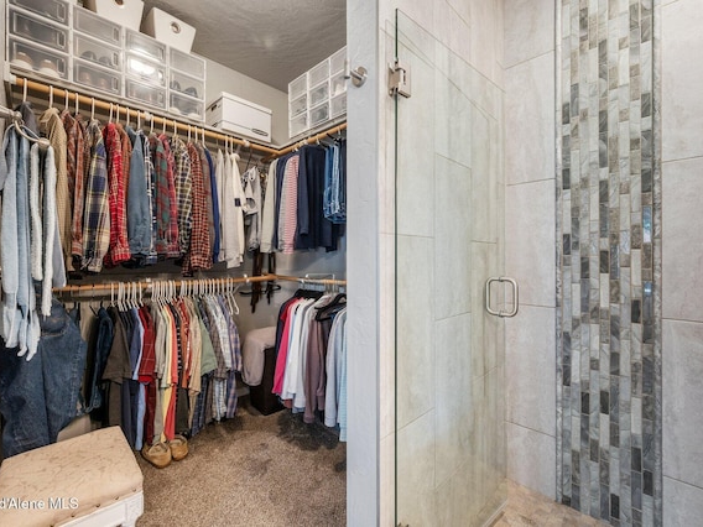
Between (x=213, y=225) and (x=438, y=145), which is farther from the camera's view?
(x=213, y=225)

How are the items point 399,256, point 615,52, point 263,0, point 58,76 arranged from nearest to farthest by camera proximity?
point 399,256
point 615,52
point 58,76
point 263,0

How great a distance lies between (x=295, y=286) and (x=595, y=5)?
238cm

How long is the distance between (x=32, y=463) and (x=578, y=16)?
2685 mm

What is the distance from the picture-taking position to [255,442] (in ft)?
6.41

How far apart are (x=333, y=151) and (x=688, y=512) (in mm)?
2133

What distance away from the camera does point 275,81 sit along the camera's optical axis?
2710 millimetres

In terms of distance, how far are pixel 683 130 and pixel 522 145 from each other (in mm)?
525

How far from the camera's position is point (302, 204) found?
1.93 metres

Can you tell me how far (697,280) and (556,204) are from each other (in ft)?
1.69

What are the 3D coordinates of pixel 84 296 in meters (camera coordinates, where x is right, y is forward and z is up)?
(-1.56, 1.83, -0.19)

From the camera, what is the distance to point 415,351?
1.00 metres

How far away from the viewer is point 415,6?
1.03 metres

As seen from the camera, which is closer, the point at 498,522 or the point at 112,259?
the point at 498,522

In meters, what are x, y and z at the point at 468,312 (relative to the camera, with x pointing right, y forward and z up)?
(0.44, 1.20, -0.19)

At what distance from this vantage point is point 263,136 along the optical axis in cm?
233

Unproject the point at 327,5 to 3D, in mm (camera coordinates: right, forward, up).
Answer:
(-145, 1885, 1539)

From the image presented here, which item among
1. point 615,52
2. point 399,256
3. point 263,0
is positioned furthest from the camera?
point 263,0

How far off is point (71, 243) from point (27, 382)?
0.61 m

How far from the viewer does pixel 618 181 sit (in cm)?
122

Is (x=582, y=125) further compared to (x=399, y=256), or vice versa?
(x=582, y=125)

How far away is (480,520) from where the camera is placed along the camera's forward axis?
1.25 metres

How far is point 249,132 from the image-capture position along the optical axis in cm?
224
